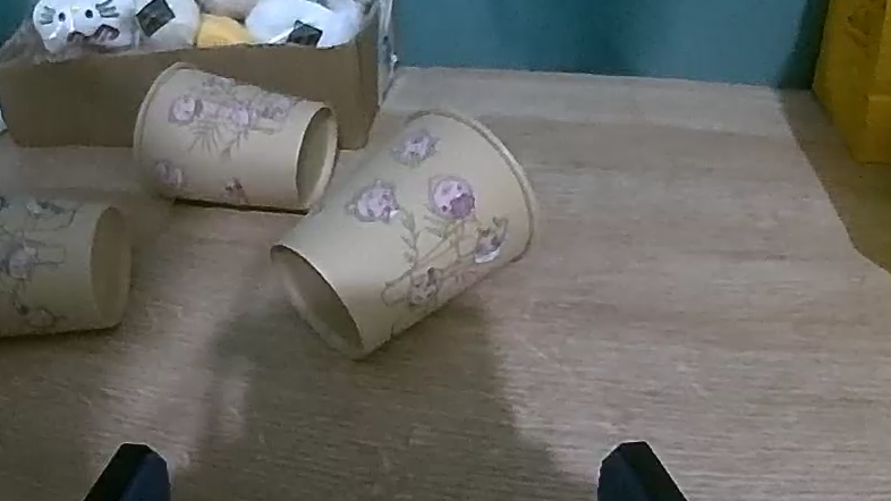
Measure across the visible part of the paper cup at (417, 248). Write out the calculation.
Real size ≈ 5.8 cm
Opposite edges: (353, 171), (456, 294)
Apparent size = sqrt((456 - 353)^2 + (294 - 171)^2) = 160 px
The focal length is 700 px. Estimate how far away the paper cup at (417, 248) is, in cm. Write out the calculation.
Depth = focal length * real size / apparent size = 700 * 5.8 / 160 = 25.4 cm
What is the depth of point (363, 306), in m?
0.23
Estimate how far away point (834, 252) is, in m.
0.27
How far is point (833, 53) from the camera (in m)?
0.34
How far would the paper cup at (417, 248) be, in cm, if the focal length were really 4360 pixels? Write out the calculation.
Depth = focal length * real size / apparent size = 4360 * 5.8 / 160 = 158.1 cm
